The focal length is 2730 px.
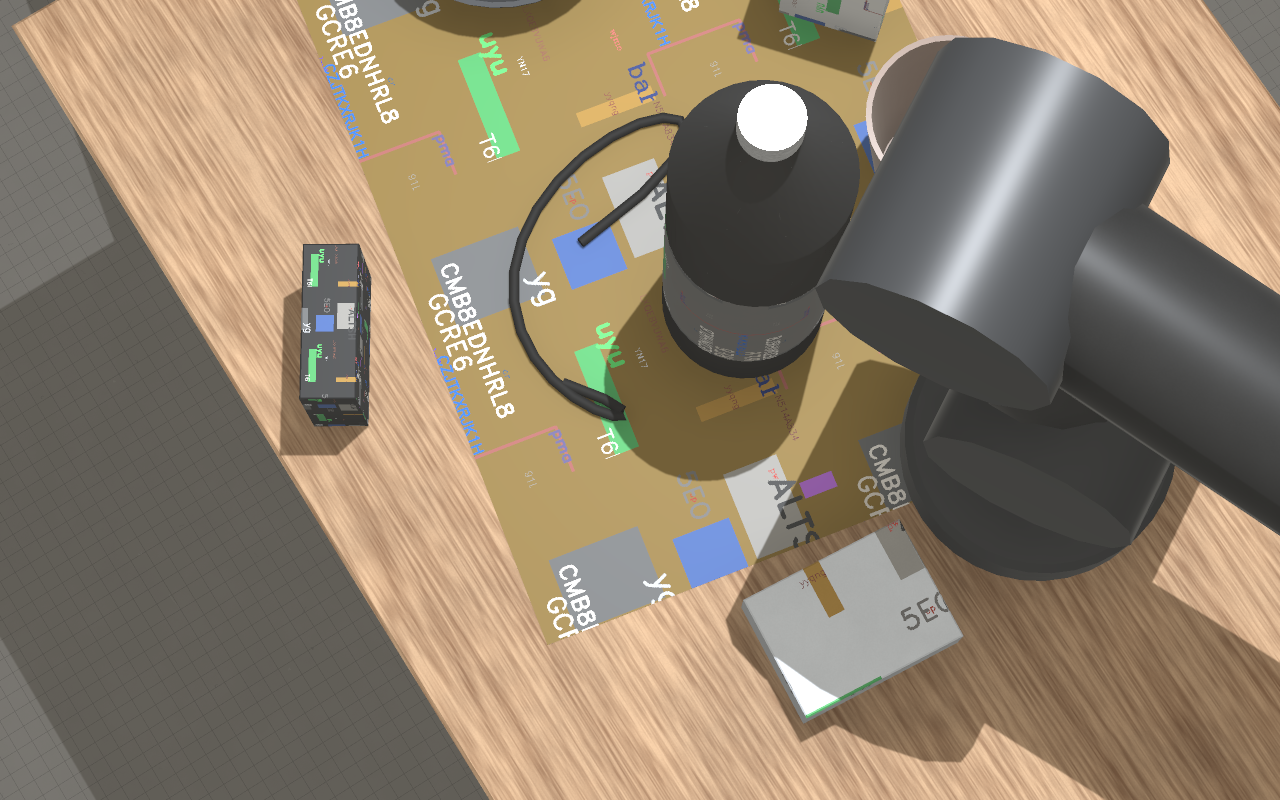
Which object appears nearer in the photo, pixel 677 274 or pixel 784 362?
pixel 677 274

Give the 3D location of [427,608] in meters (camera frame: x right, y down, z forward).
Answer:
(-0.112, 0.110, 1.436)

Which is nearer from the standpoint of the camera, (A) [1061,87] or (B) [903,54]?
(A) [1061,87]

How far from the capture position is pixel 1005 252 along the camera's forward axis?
42.85 inches

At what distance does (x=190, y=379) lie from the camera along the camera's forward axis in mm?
2263

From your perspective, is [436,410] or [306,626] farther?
[306,626]

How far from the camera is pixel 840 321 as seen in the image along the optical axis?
3.837 ft

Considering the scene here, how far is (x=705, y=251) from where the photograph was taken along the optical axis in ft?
4.091

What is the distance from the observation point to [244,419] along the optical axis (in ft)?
7.401

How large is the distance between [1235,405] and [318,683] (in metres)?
1.237

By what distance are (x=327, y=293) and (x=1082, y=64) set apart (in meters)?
0.436

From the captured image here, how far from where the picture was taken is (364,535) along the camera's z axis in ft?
4.737

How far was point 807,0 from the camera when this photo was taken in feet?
4.841

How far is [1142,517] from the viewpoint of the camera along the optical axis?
1282mm

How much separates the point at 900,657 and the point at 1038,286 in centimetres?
35.7

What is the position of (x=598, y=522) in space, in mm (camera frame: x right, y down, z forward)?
(-22, 65, 1445)

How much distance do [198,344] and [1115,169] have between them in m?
1.291
